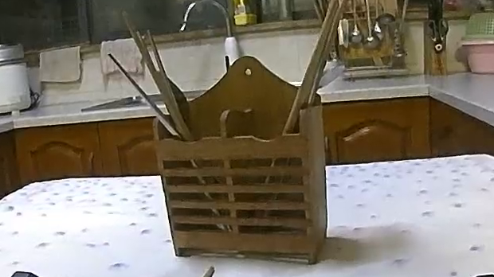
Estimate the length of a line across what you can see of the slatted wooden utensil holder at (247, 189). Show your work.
Actual size ≈ 18.8 cm
Edges: (241, 59), (241, 255)
Size in the image = 255 - 59 = 196 px
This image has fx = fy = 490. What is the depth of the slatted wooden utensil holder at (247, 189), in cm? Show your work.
Depth = focal length × actual size / size in the image = 490 × 18.8 / 196 = 47.0 cm
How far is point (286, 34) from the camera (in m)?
1.943
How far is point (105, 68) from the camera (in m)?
2.085
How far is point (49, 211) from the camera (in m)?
0.637
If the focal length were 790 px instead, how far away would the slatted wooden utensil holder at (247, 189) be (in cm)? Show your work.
Depth = focal length × actual size / size in the image = 790 × 18.8 / 196 = 75.8 cm
